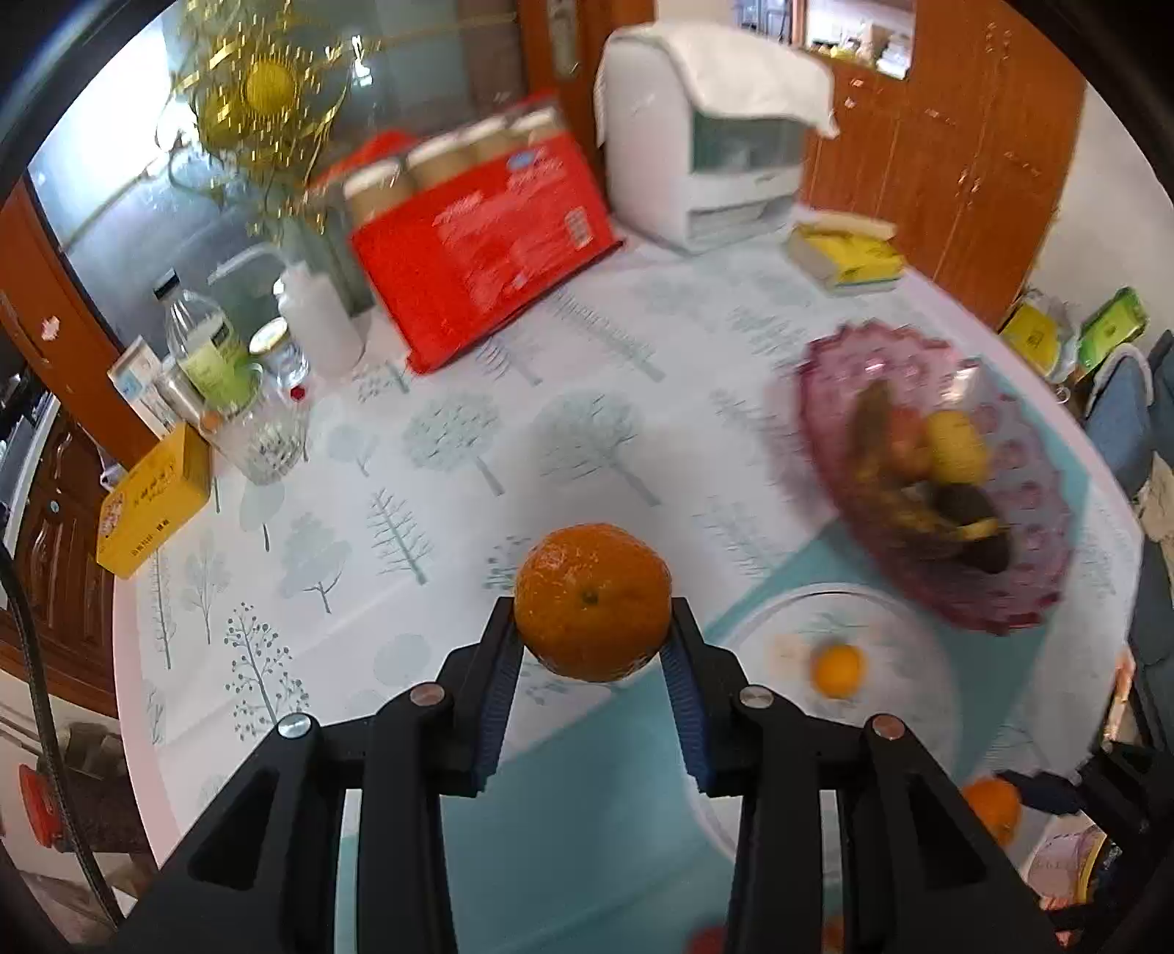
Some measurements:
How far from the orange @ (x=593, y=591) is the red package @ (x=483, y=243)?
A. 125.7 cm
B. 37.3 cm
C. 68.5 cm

B. 37.3 cm

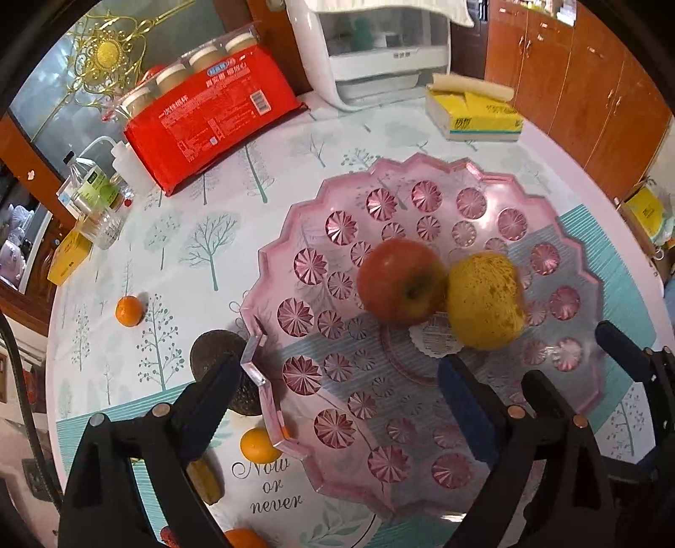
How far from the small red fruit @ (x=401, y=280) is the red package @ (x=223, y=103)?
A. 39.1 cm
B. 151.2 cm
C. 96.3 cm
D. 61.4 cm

A. 39.1 cm

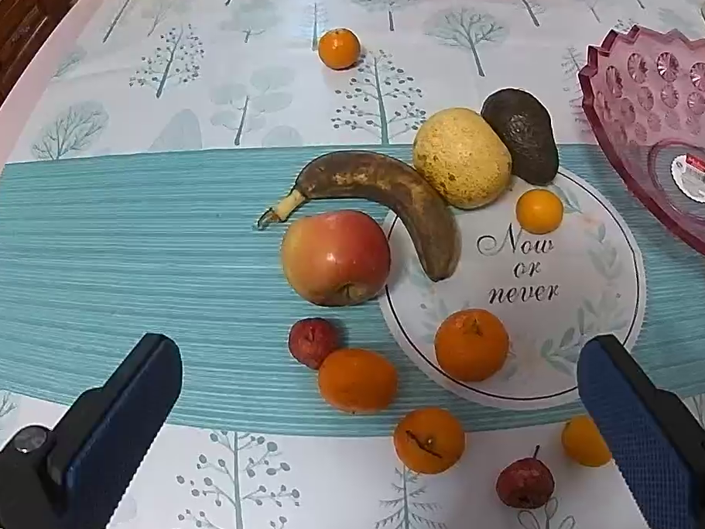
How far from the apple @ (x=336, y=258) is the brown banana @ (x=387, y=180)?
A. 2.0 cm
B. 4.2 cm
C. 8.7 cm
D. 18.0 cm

C. 8.7 cm

